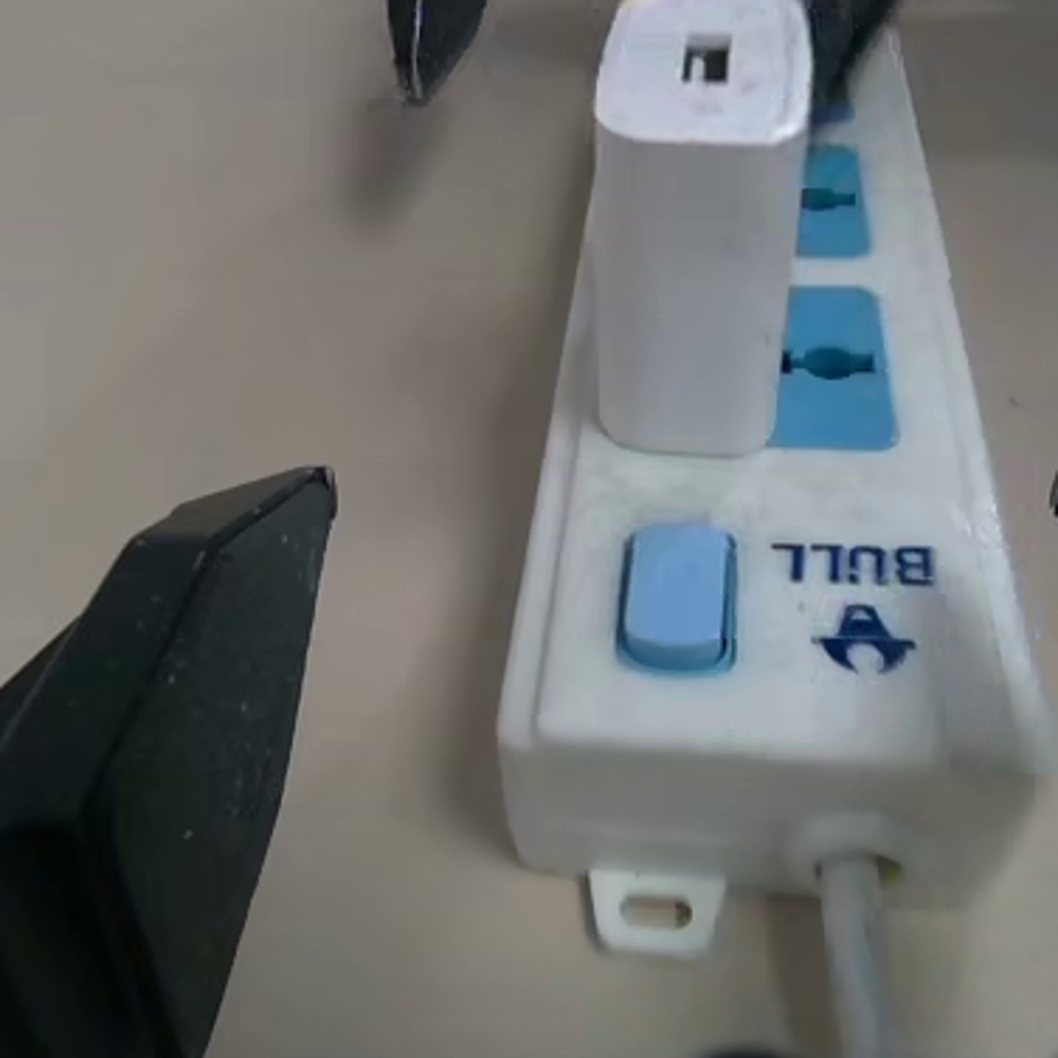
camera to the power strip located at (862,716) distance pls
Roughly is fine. 11 cm
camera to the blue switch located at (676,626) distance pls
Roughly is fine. 12 cm
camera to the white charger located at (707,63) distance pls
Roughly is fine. 12 cm
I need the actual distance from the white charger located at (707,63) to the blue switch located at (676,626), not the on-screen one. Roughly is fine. 6 cm
